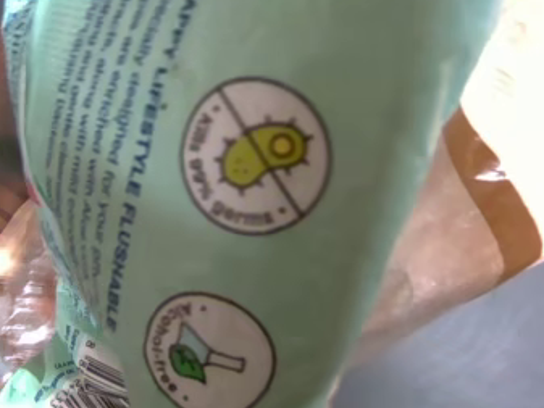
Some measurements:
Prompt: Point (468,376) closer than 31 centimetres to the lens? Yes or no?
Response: Yes

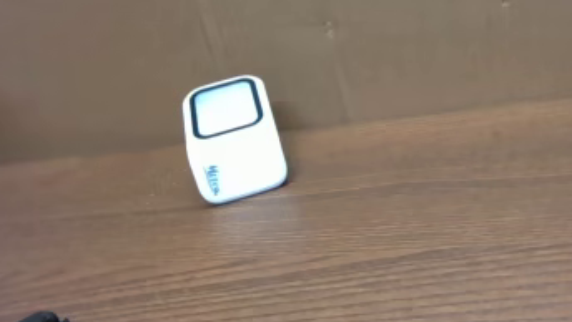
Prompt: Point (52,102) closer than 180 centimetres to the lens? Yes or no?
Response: Yes

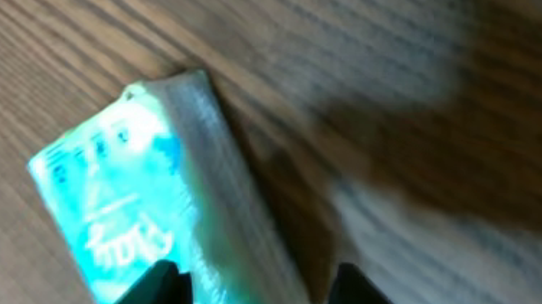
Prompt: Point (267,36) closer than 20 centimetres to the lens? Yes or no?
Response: Yes

